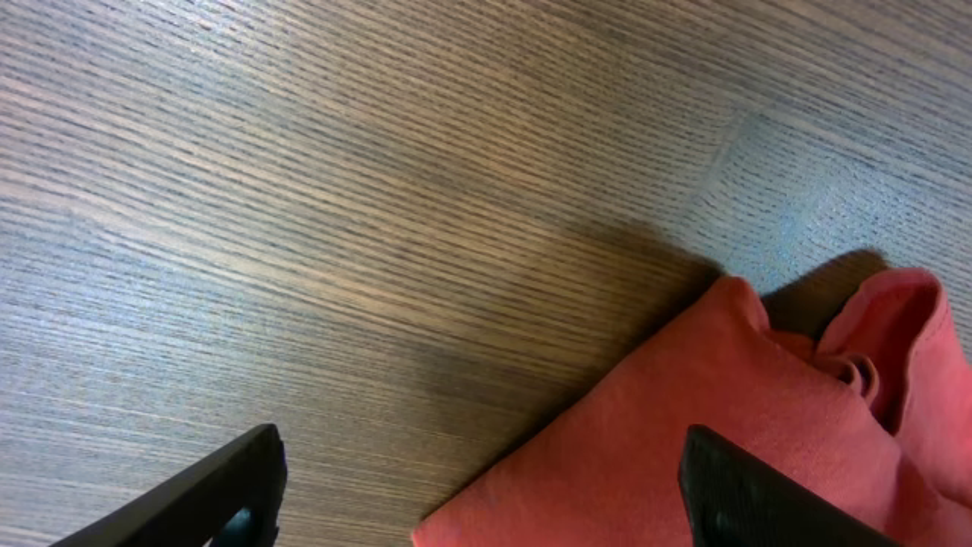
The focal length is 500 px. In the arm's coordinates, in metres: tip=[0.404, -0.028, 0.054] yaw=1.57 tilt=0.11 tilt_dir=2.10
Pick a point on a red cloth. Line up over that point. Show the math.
Red cloth: pixel (848, 409)
Spot straight below the gripper: (463, 301)
Error right in the image ≈ 0.105 m
Error up in the image ≈ -0.018 m
Image right, in the arm's axes = (cos(yaw), sin(yaw)) = (cos(1.57), sin(1.57)) = (0.001, 1.000)
Image up, in the arm's axes = (-sin(yaw), cos(yaw)) = (-1.000, 0.001)
Move = error right * image right + error up * image up = 0.105 * (0.001, 1.000) + (-0.018) * (-1.000, 0.001) = (0.018, 0.105) m
New position = tip + move = (0.404, -0.028) + (0.018, 0.105) = (0.422, 0.077) m
Length of the move = sqrt(0.018^2 + 0.105^2) = 0.107 m
Already lined up (within 0.02 m)? 0.107 >= 0.02, so no
